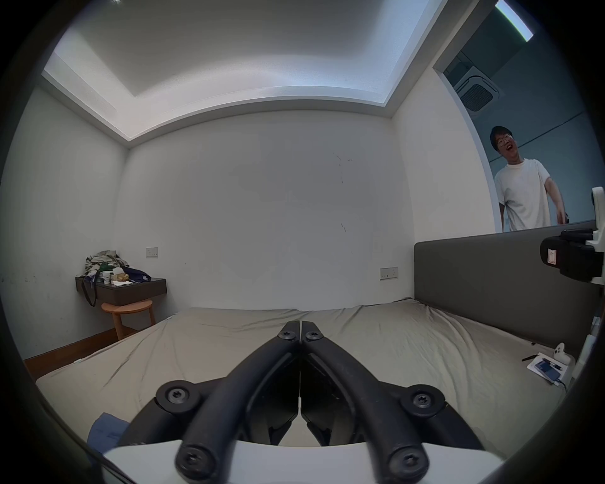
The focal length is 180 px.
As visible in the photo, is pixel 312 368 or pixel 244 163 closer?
pixel 312 368

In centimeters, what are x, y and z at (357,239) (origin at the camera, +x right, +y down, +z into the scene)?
(44.4, -2.9, 140.9)

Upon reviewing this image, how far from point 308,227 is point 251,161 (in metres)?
0.77

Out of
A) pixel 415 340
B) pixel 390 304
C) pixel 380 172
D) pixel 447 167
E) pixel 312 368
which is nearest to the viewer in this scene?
pixel 312 368

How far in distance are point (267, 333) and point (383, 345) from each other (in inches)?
24.91

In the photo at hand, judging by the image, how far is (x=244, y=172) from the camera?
4.664ft

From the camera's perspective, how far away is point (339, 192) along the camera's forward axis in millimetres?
1432

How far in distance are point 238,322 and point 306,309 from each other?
21.29 inches

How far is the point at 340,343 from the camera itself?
0.80 m

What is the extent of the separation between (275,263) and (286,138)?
111.8 cm

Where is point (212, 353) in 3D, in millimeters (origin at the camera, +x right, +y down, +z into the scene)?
(-424, 517, 667)

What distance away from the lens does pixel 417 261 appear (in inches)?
51.85

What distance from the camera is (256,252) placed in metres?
1.38

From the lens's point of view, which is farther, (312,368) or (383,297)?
(383,297)

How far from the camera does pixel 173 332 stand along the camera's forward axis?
80.4 centimetres

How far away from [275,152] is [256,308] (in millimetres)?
1332

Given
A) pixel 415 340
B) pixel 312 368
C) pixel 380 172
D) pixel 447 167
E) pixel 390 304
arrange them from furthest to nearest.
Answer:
pixel 380 172 > pixel 390 304 > pixel 447 167 > pixel 415 340 > pixel 312 368

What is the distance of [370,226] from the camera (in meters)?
1.42

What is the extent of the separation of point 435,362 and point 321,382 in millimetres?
775

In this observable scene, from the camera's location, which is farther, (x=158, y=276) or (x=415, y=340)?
(x=158, y=276)

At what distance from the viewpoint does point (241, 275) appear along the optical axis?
53.81 inches

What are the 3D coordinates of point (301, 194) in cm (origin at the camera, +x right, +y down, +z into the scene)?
(-1.0, -39.6, 142.3)

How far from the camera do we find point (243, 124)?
4.764 ft
